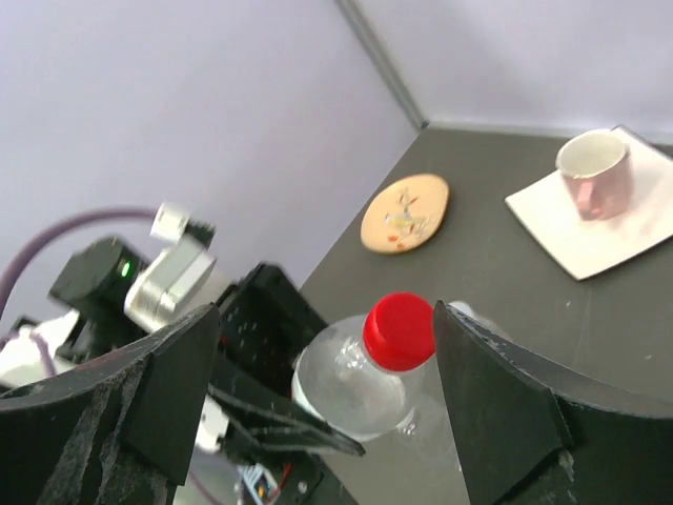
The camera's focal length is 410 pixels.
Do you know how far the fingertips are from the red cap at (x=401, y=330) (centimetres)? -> 3.5
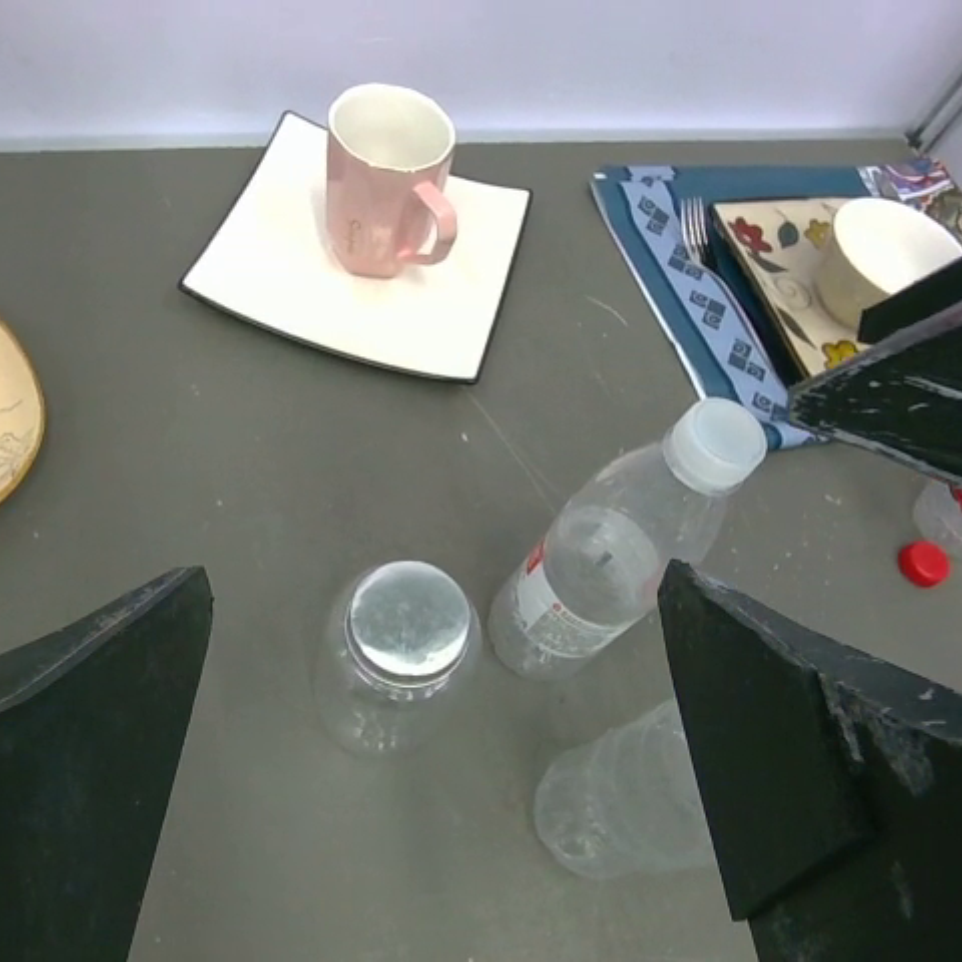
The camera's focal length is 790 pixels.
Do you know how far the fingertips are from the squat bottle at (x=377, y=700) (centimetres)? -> 20.5
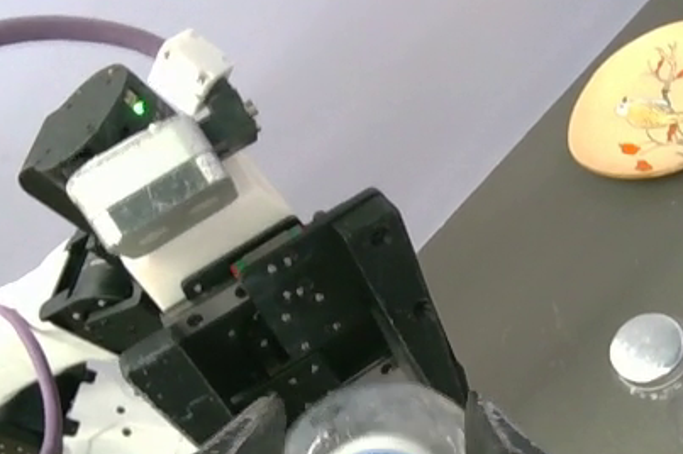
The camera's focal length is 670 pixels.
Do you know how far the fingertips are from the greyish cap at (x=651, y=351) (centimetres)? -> 34.9
